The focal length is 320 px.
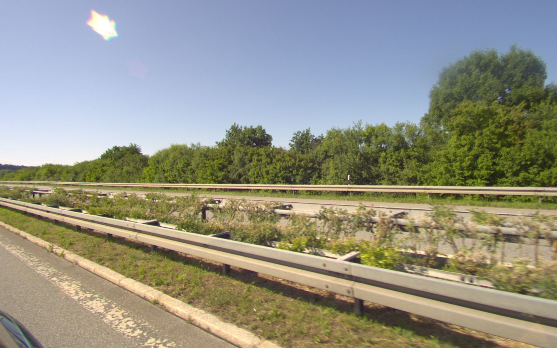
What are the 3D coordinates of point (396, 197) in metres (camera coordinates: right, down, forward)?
(5.74, 1.12, 15.76)

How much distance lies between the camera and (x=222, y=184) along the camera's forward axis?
28.7 metres

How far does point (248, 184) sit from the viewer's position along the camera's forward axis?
2707 centimetres

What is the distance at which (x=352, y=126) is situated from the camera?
21011mm

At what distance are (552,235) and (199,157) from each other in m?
30.4

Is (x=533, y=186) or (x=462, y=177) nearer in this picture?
(x=533, y=186)

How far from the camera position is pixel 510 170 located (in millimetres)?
14531

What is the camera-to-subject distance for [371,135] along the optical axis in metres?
20.0

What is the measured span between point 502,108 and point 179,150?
29503 millimetres

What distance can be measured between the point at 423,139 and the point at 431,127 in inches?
32.2

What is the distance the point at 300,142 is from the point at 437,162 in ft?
88.1

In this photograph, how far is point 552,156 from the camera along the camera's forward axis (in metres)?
13.8

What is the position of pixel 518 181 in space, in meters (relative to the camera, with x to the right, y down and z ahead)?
(10.84, 0.34, 14.58)

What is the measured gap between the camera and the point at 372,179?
19.6 metres

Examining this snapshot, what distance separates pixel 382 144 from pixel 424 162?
2.57 meters

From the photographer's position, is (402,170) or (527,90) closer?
(402,170)

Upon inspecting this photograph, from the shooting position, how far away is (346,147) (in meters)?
21.2

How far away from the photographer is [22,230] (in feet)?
29.7

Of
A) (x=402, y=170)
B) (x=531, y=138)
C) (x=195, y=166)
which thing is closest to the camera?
(x=531, y=138)

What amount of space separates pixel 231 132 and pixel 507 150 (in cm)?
3726

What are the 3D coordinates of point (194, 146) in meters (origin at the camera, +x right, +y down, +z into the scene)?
(-9.17, -2.92, 35.44)

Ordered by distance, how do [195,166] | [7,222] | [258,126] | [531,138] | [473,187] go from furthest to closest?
1. [258,126]
2. [195,166]
3. [473,187]
4. [531,138]
5. [7,222]

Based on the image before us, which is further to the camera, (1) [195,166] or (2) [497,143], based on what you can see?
(1) [195,166]
